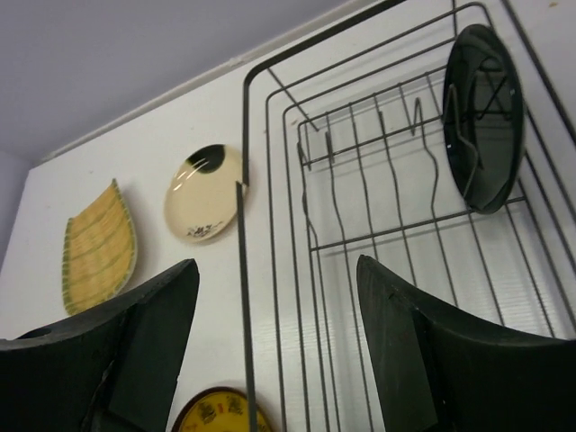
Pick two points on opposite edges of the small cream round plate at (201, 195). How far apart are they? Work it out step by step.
True span ≈ 15.0 cm
Edges: (194, 242), (210, 145)
Apparent span = √((210 − 194)² + (242 − 145)²) = 98 px
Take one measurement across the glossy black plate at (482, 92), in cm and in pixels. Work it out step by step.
True span ≈ 13.7 cm
Edges: (483, 25), (483, 212)
Apparent span = 212 − 25 = 187 px
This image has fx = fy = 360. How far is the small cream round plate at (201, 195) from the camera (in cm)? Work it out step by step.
Distance = focal length × true span ÷ apparent span = 360 × 15.0 ÷ 98 = 55.1 cm
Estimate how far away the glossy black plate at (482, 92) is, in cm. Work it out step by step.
Distance = focal length × true span ÷ apparent span = 360 × 13.7 ÷ 187 = 26.4 cm
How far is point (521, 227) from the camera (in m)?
0.315
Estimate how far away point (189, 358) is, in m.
0.443
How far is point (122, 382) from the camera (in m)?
0.082
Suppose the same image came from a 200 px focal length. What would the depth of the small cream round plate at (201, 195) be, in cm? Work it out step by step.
Distance = focal length × true span ÷ apparent span = 200 × 15.0 ÷ 98 = 30.6 cm
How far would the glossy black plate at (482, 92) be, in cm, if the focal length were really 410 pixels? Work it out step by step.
Distance = focal length × true span ÷ apparent span = 410 × 13.7 ÷ 187 = 30.0 cm
